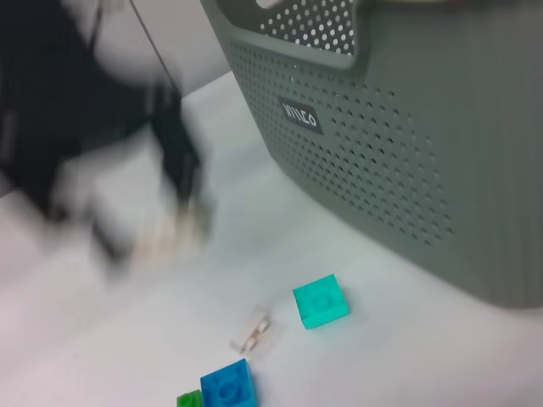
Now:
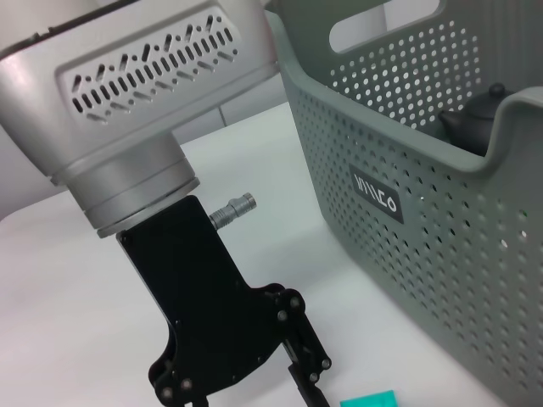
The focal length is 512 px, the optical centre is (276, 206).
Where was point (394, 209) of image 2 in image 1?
[314, 124]
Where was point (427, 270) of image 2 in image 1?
[347, 169]
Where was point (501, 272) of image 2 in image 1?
[390, 149]
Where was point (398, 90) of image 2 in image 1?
[324, 38]
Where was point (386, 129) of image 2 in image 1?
[295, 52]
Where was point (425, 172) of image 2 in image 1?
[326, 82]
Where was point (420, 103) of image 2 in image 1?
[345, 47]
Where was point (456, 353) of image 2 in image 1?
[381, 237]
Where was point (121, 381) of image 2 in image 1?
[111, 313]
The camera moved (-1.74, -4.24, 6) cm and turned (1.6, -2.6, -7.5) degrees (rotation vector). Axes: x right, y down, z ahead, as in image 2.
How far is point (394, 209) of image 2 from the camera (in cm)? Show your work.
Same point in image 1: (314, 124)
Lens distortion: small
Corrected for the turn = (314, 124) rotated by (-1.6, 2.6, 7.5) degrees = (347, 145)
Parallax in y = 145 - 209 = -64 px
Pixels from centre = 145 - 206 = -61 px
Depth = (focal length · move down - pixels from centre · move ahead) / parallax = (512 · (-4.24) - (-61) · 6) / (-64) = (-2170.88 - (-366)) / (-64) = -1804.88 / (-64) = 28.2 cm
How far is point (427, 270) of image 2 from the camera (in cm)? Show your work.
Same point in image 1: (347, 169)
Lens distortion: small
Corrected for the turn = (347, 169) rotated by (-1.6, 2.6, 7.5) degrees = (374, 194)
Parallax in y = 194 - 270 = -76 px
Pixels from centre = 194 - 206 = -12 px
Depth = (focal length · move down - pixels from centre · move ahead) / parallax = (512 · (-4.24) - (-12) · 6) / (-76) = (-2170.88 - (-72)) / (-76) = -2098.88 / (-76) = 27.6 cm
